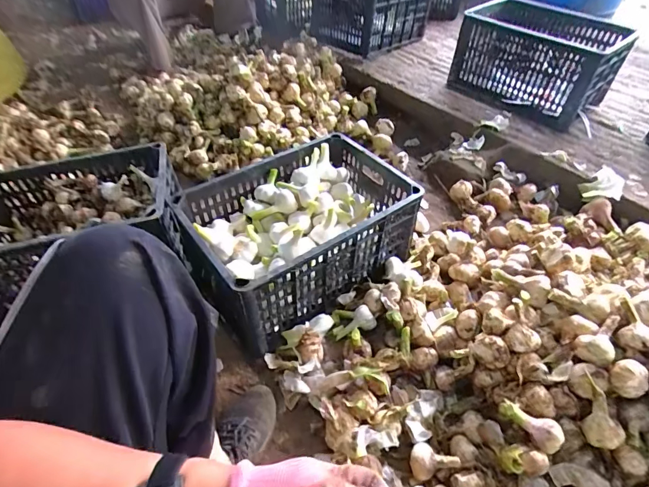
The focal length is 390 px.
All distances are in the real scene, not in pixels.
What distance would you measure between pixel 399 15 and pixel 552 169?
0.807 meters

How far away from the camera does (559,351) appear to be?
637mm

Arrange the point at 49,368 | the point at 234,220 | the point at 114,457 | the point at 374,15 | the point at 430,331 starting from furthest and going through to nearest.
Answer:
1. the point at 374,15
2. the point at 234,220
3. the point at 430,331
4. the point at 49,368
5. the point at 114,457

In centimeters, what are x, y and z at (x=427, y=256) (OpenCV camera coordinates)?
(23.4, 2.9, 88.2)

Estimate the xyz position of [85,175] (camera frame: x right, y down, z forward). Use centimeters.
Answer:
(-53.7, -15.3, 86.9)

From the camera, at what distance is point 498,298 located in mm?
728

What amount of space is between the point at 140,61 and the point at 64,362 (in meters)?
1.337

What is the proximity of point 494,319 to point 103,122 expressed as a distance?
4.195 ft

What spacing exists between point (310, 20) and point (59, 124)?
988 millimetres

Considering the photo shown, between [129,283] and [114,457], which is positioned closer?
[114,457]

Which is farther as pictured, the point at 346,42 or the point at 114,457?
the point at 346,42

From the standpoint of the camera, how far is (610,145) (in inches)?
42.58

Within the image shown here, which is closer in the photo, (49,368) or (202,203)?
(49,368)

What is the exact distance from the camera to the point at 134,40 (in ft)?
4.529

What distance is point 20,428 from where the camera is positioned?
309 millimetres

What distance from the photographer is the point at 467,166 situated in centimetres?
109.5

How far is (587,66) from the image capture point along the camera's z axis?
103.1cm

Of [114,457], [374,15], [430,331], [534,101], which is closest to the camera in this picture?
[114,457]

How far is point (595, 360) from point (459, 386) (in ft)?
0.782

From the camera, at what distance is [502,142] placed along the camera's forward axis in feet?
3.634

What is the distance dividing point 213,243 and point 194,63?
983 mm

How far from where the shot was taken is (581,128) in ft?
3.645

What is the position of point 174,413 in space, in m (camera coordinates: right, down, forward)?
(-0.168, 0.191, 0.434)
